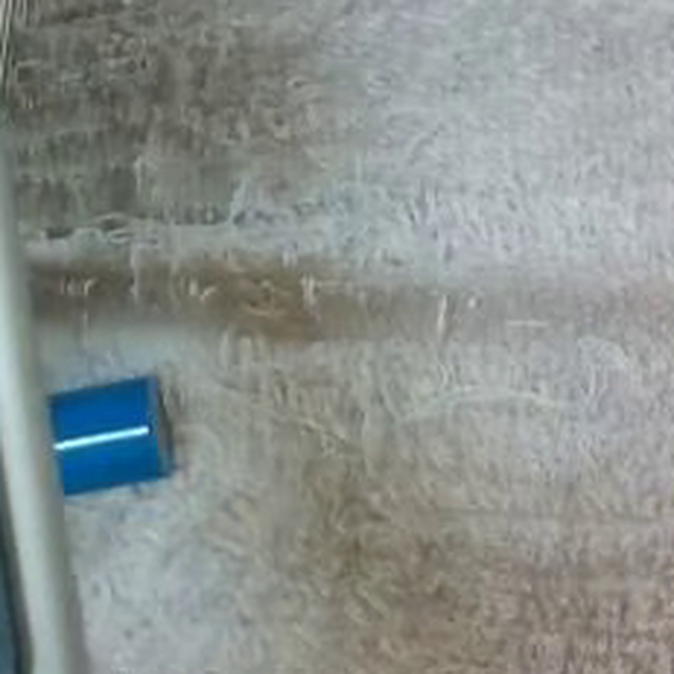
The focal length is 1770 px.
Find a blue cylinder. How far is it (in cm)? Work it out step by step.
Pixel: (112, 444)
Edges: (101, 387), (119, 485)
Size in the image = sqrt((119 - 101)**2 + (485 - 387)**2) = 100 px
Physical size ~ 1.7 cm
Distance = focal length * physical size / size in the image = 1770 * 1.7 / 100 = 30.1 cm
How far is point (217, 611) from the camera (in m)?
0.306
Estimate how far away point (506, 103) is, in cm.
30.2
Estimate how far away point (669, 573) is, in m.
0.287
